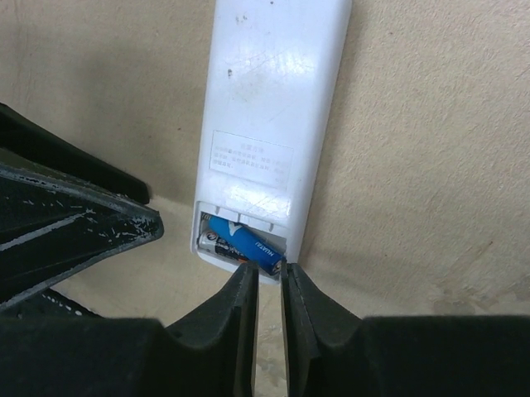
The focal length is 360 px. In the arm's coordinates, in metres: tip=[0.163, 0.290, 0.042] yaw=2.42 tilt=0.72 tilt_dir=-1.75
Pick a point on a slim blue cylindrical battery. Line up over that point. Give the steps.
Slim blue cylindrical battery: pixel (259, 252)
Spot straight below the gripper: (284, 255)
Offset right in the picture ≈ -0.009 m
Offset up in the picture ≈ 0.001 m
Picture right, in the arm's axes = (cos(yaw), sin(yaw)) = (cos(2.42), sin(2.42)) = (-0.751, 0.661)
Picture up, in the arm's axes = (-sin(yaw), cos(yaw)) = (-0.661, -0.751)
Move = offset right × picture right + offset up × picture up = -0.009 × (-0.751, 0.661) + 0.001 × (-0.661, -0.751) = (0.006, -0.007) m
Goal = tip + move = (0.163, 0.290) + (0.006, -0.007) = (0.169, 0.283) m
Distance to move = √(0.006² + (-0.007)²) = 0.009 m
Lined up already (within 0.02 m)? 0.009 < 0.02, so yes
